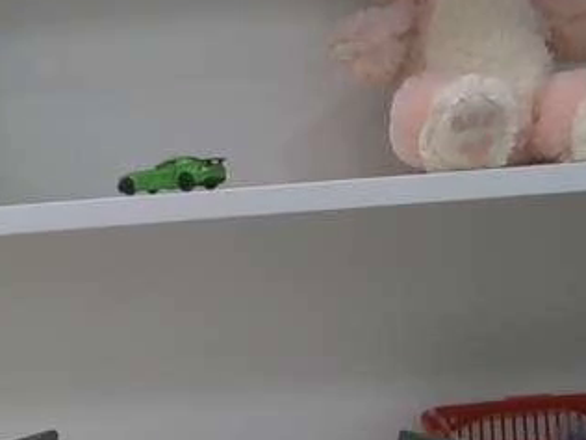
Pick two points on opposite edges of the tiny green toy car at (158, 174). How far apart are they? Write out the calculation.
Physical size ≈ 7.7 cm
Edge pixels: (122, 177), (226, 171)
Size in pixels = √((226 − 122)² + (177 − 171)²) = 104 px
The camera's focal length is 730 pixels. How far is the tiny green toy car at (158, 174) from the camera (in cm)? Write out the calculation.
Depth = focal length × physical size / size in pixels = 730 × 7.7 / 104 = 54.0 cm
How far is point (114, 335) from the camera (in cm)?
72.5
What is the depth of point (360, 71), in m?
0.569
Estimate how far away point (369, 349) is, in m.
0.723
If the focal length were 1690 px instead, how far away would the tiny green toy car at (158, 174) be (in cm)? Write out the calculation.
Depth = focal length × physical size / size in pixels = 1690 × 7.7 / 104 = 125.1 cm
